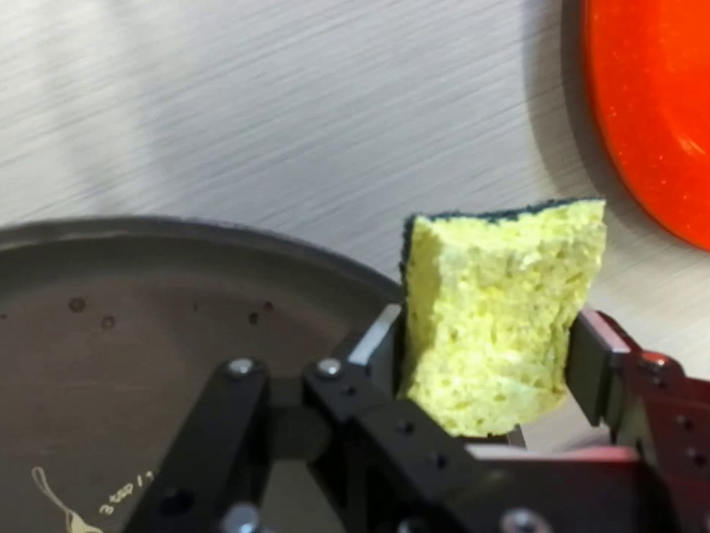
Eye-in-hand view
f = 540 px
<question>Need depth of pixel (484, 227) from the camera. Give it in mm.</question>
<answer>Around 134 millimetres</answer>
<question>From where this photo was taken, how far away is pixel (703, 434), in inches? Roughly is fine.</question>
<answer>Around 4 inches</answer>
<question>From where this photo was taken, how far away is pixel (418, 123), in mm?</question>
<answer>Around 223 millimetres</answer>
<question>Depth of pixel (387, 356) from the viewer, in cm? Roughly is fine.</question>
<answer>Around 13 centimetres</answer>
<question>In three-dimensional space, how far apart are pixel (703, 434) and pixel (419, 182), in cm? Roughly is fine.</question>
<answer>Around 16 centimetres</answer>
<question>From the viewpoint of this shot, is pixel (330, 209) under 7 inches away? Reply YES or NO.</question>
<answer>NO</answer>
